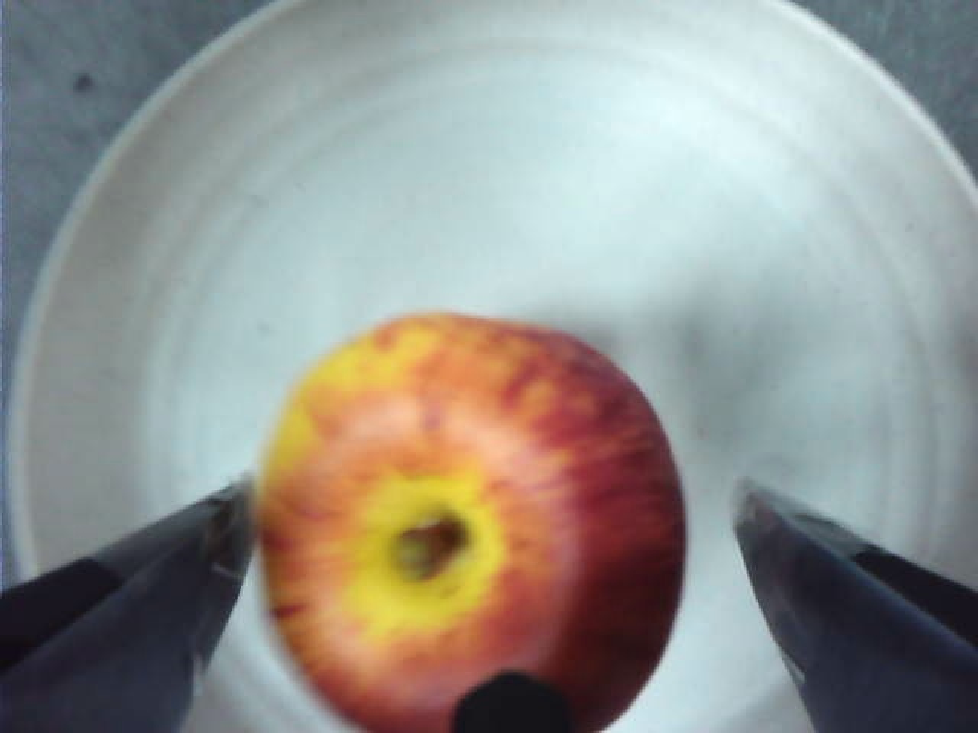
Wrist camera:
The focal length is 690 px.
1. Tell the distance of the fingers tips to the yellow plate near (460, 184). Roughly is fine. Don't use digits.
eight centimetres
